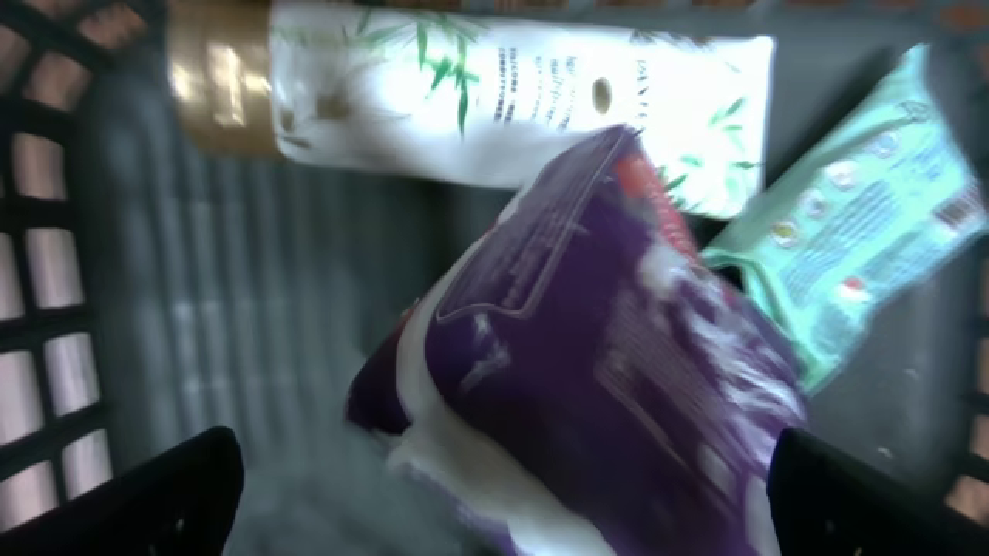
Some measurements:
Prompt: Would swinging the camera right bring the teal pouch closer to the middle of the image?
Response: yes

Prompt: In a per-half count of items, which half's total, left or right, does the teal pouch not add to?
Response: left

